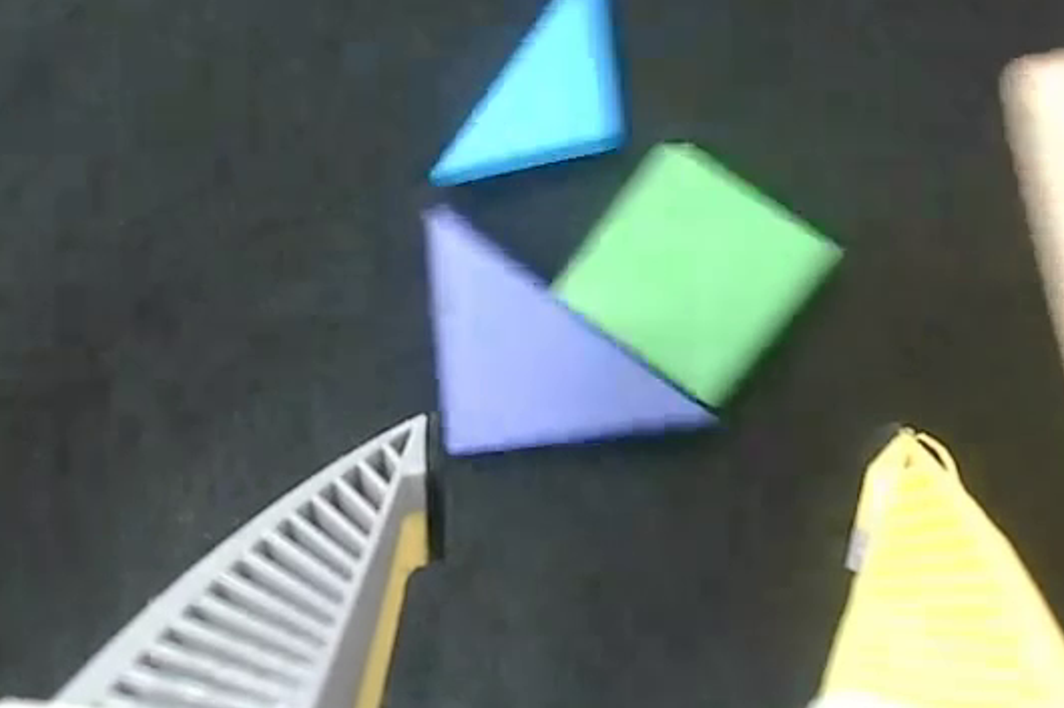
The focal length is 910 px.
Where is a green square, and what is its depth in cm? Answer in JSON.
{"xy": [695, 263], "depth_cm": 16.0}
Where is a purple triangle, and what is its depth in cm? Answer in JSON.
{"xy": [514, 364], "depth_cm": 16.4}
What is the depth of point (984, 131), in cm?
16.3
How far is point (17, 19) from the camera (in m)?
0.213
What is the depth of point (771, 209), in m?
0.159
